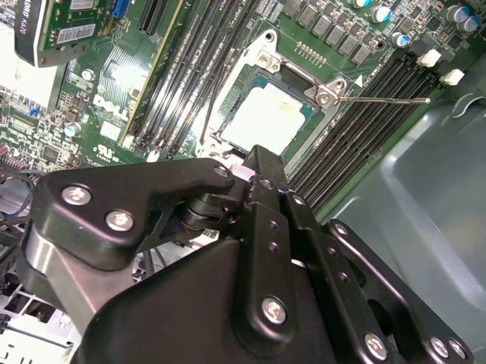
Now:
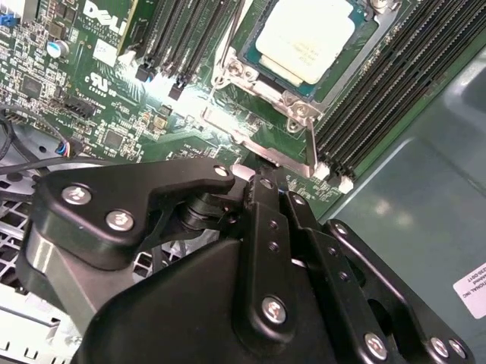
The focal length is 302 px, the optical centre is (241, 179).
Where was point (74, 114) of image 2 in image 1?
hidden
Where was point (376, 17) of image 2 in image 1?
[322, 109]
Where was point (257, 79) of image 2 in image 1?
[230, 152]
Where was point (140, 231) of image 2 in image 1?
on the gripper
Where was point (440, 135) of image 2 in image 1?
[374, 199]
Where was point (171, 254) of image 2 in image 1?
hidden
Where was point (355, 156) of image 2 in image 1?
[313, 208]
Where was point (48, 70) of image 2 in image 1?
[64, 142]
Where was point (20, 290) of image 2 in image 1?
[41, 318]
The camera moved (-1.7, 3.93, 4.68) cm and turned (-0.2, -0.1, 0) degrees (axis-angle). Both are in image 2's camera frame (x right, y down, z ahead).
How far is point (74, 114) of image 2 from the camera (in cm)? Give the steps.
Match in image 1: hidden, so can't triangulate
Depth ≈ 20.4 cm
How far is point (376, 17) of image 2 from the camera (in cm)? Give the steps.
Match in image 1: (322, 109)
Lens distortion: small
Corrected for the turn = (322, 109) rotated by (0.2, 0.1, 0) degrees = (323, 108)
Disparity in y = 108 − 17 = 91 px
Pixels from centre = 108 − 179 = -71 px
Depth = (focal length × move down − pixels from centre × move ahead) / disparity = (302 × 3.93 − (-71) × 4.68) / 91 = (1186.86 − (-332.28)) / 91 = 1519.14 / 91 = 16.7 cm
